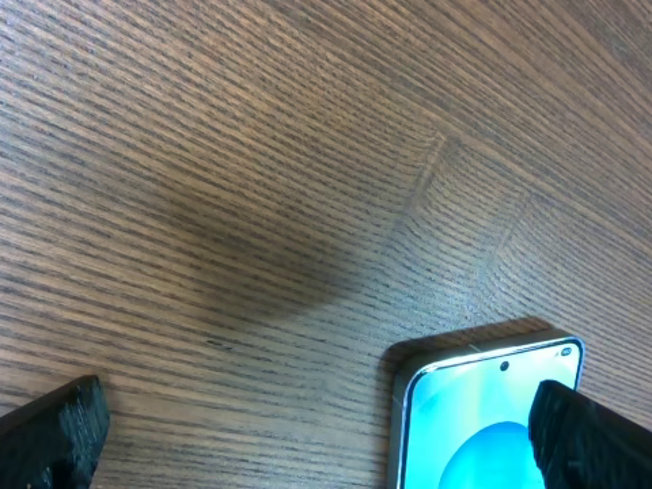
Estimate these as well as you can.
The side-to-side move that centers the gripper on the phone is 4.2 cm to the right.
Depth-wise, along the approach, the phone lies in front of the fingers by 2.8 cm.
